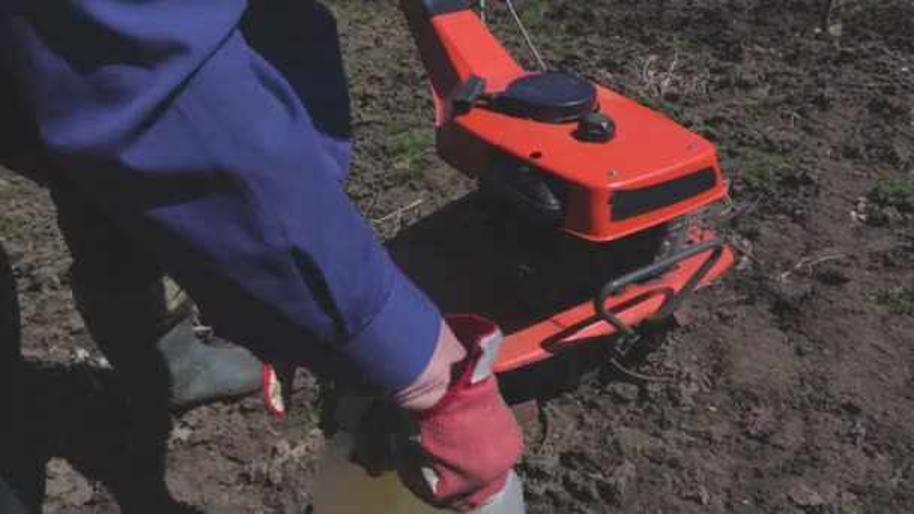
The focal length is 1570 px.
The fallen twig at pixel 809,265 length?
0.11 m.
